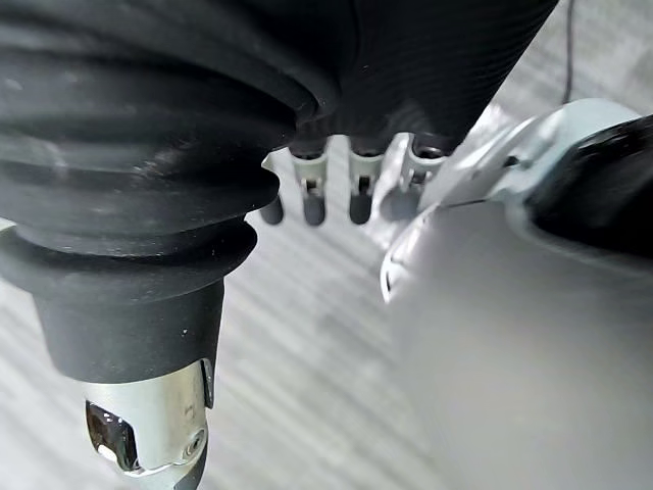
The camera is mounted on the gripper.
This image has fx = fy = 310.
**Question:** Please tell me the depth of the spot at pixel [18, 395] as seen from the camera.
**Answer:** 92.4 cm.

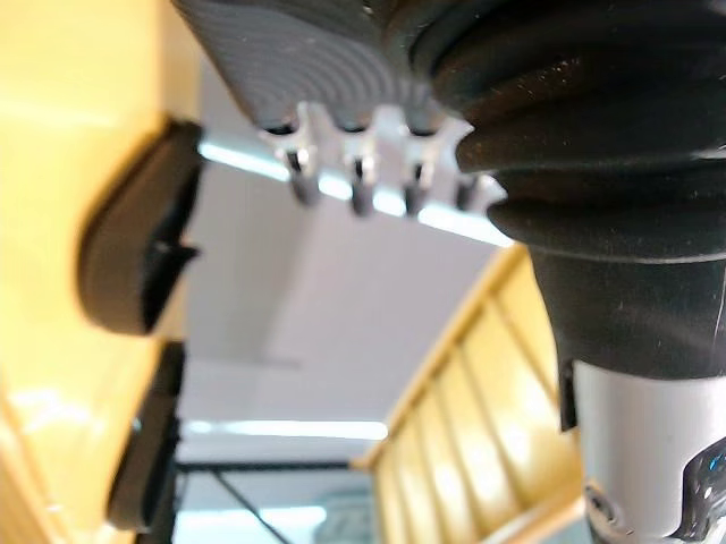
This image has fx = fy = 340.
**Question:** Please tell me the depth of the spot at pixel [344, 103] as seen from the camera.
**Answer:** 9.5 cm.

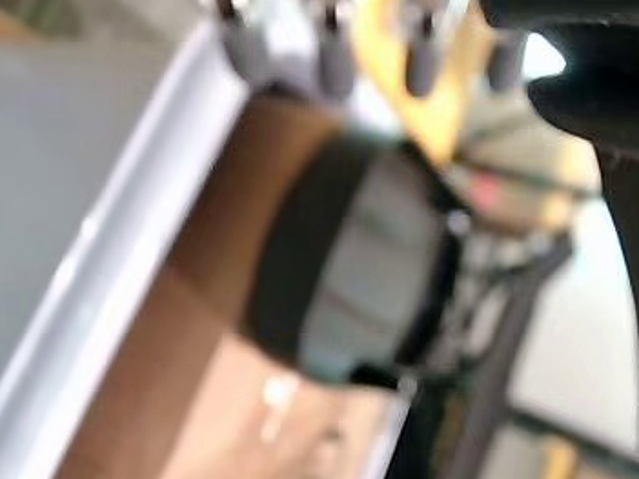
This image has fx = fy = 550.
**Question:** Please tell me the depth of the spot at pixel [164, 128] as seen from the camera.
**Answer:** 21.7 cm.

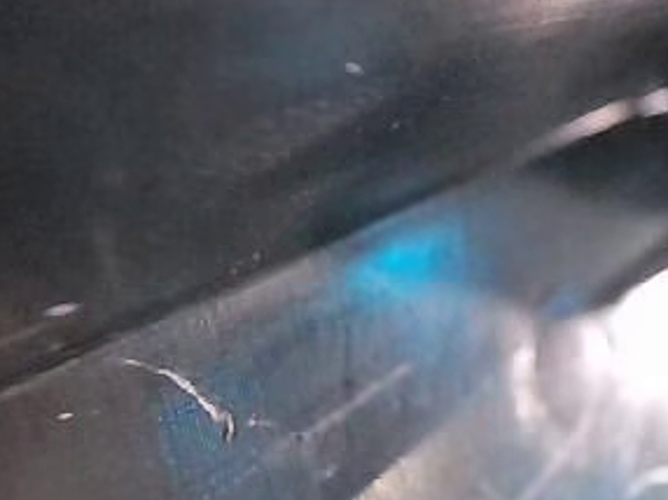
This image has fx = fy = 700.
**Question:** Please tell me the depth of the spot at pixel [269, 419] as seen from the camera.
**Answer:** 9.2 cm.

